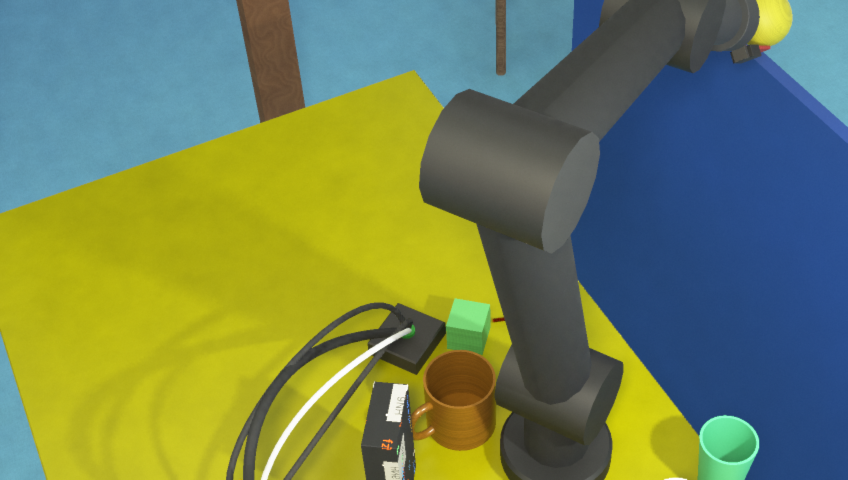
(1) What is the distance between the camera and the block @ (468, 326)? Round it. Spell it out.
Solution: One hundred fifty-five centimetres.
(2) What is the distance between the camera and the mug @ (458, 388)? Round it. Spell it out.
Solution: One hundred fifty-two centimetres.
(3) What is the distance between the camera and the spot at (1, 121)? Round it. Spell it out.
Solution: Three hundred forty centimetres.
